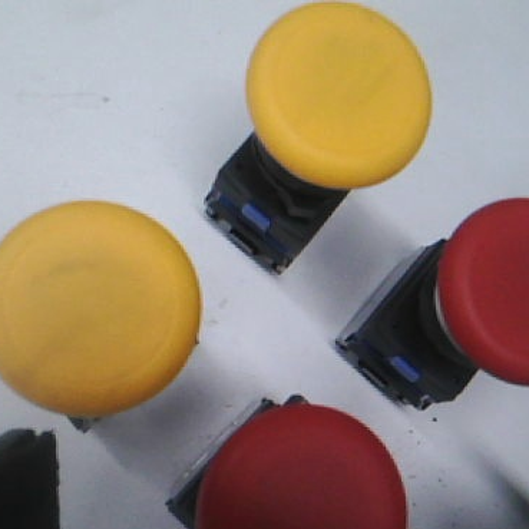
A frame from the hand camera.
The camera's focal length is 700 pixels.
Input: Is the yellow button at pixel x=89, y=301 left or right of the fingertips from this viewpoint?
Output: left
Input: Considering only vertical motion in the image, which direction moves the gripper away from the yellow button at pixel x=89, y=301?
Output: down
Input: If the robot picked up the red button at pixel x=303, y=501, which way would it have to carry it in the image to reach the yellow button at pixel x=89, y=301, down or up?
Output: up
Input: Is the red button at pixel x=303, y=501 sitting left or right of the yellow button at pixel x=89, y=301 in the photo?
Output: right
